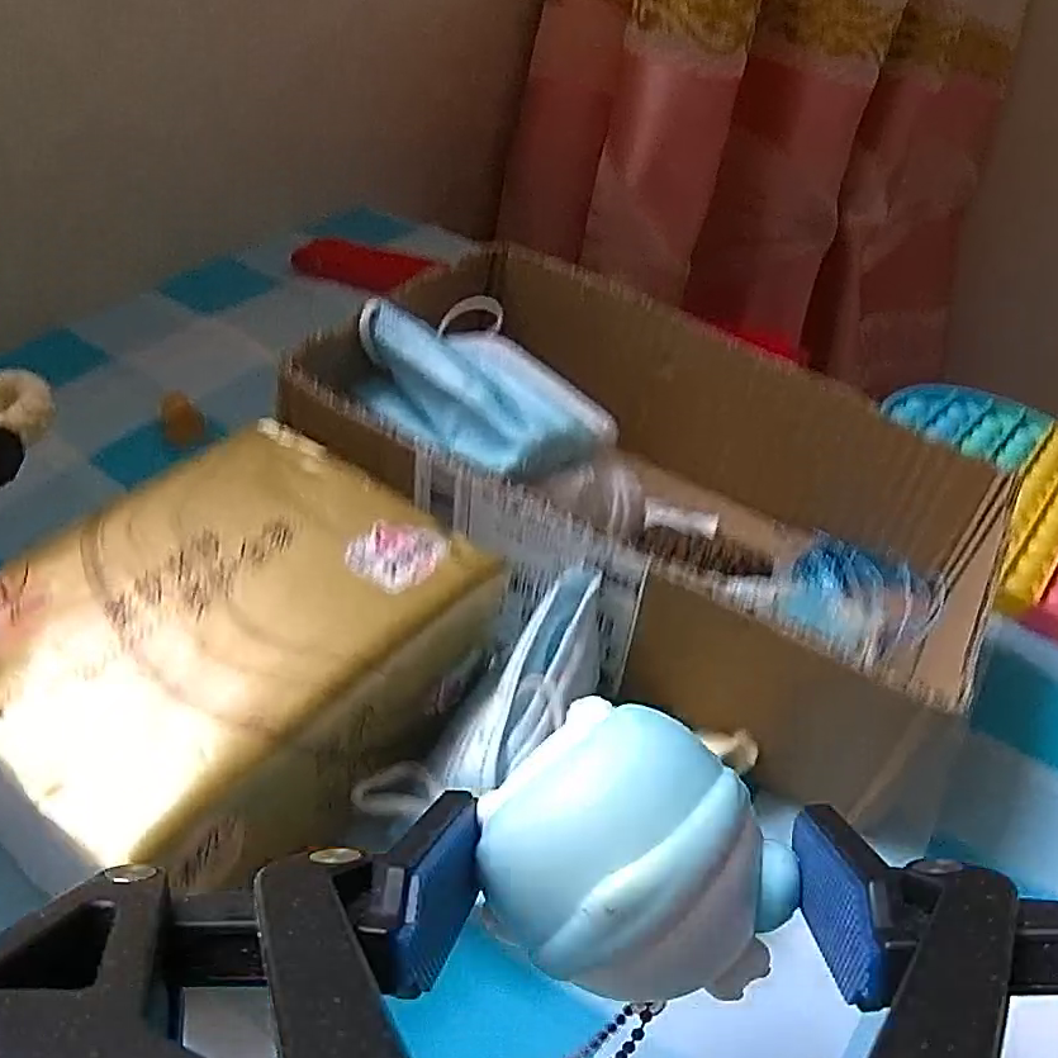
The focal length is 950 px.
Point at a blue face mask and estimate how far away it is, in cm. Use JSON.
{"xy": [471, 397], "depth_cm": 27.6}
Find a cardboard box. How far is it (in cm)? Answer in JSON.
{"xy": [788, 442], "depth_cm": 35.0}
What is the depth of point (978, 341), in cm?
104.7
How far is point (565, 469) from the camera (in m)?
0.286
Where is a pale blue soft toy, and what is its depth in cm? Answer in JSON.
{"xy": [626, 860], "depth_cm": 12.8}
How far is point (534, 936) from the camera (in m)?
0.130
